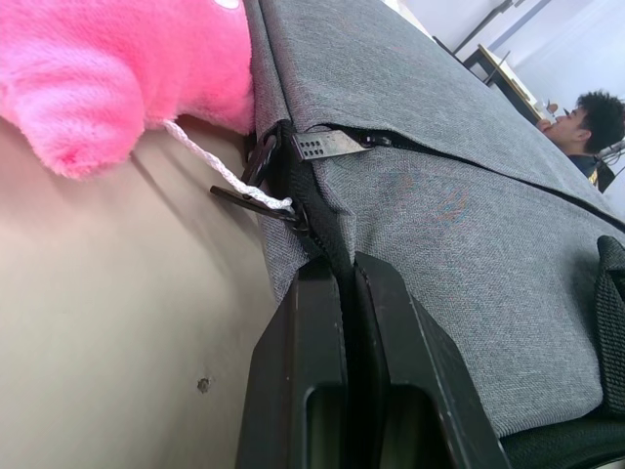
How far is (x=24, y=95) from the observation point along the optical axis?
72mm

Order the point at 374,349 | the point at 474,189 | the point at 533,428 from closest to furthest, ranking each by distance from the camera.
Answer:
the point at 374,349 < the point at 533,428 < the point at 474,189

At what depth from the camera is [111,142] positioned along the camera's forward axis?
85 mm

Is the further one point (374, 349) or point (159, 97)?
point (159, 97)

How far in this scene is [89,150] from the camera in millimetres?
81

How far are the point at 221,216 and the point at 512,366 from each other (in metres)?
0.088

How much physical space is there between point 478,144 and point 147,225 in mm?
134

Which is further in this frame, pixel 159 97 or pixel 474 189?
pixel 474 189

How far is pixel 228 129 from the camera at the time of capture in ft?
0.416

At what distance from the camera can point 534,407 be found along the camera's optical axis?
9.6 centimetres

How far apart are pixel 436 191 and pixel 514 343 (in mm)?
51

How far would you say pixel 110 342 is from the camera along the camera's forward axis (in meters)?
0.081

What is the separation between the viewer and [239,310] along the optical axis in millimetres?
98

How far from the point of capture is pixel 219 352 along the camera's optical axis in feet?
0.299

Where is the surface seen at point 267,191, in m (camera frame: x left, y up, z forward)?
(0.012, 0.012, 0.106)

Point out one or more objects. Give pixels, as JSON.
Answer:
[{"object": "person", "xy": [586, 121]}]

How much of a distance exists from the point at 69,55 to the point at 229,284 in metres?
0.061

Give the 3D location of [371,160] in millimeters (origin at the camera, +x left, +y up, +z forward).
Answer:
(-19, 22, 117)
